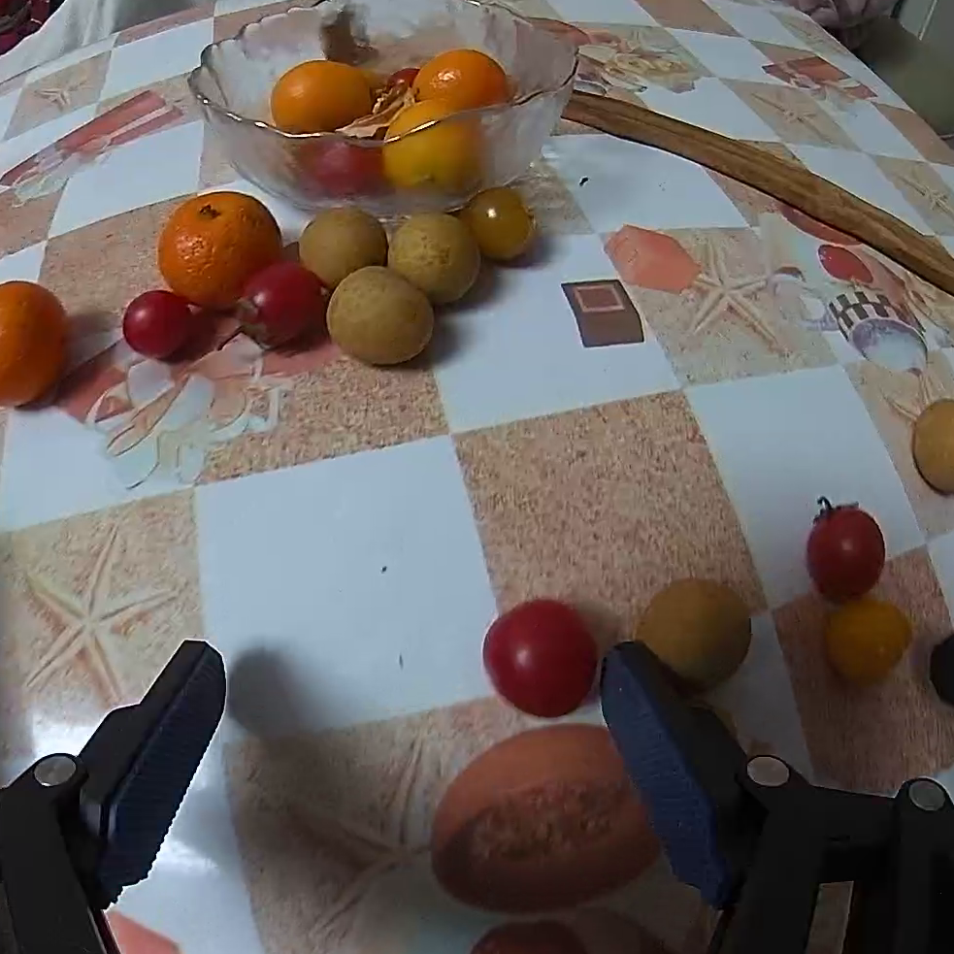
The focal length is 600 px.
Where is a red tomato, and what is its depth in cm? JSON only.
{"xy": [538, 651], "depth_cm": 10.7}
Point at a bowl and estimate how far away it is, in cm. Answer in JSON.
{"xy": [381, 25], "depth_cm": 19.9}
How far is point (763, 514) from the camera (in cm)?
13.5
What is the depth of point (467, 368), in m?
0.16
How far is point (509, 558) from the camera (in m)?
0.13
